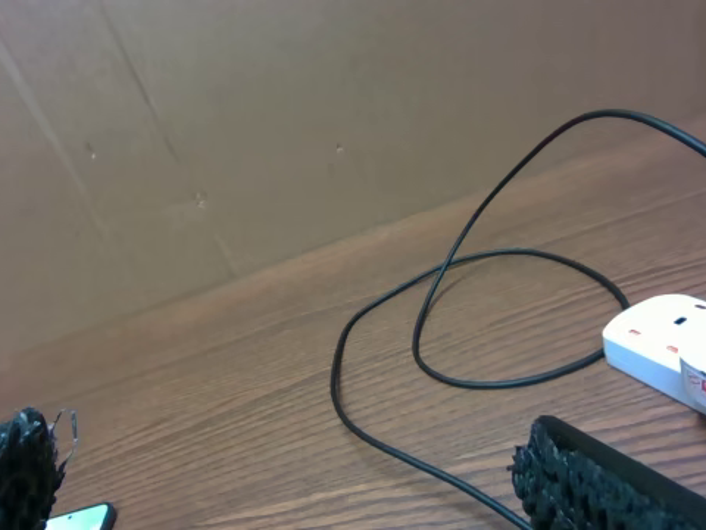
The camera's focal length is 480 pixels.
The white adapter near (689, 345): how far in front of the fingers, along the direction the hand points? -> 132 millimetres
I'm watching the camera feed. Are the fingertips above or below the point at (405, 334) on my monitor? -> below
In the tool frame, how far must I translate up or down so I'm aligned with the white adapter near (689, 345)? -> 67 millimetres down
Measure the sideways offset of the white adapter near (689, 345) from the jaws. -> 199 millimetres to the right
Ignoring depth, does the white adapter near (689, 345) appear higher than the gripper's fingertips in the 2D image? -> yes
